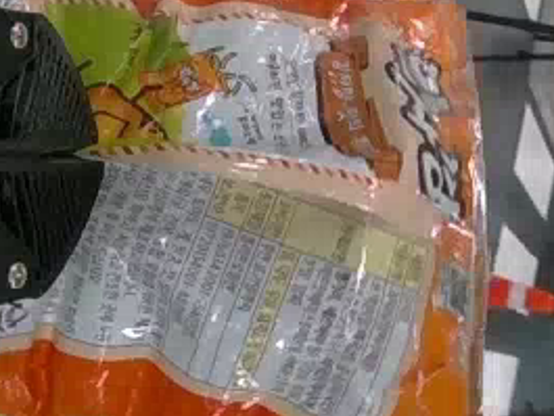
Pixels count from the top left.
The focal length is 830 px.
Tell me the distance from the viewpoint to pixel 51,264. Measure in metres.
The camera sees pixel 51,264 at a depth of 0.160 metres.

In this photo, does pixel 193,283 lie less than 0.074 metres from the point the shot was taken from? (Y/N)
N

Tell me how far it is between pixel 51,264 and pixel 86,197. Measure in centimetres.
The distance from pixel 51,264 to pixel 86,197 is 1.5 centimetres.

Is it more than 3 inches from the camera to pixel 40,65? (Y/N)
Y

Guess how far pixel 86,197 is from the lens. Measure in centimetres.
Looking through the camera, pixel 86,197 is about 16.7 centimetres away.

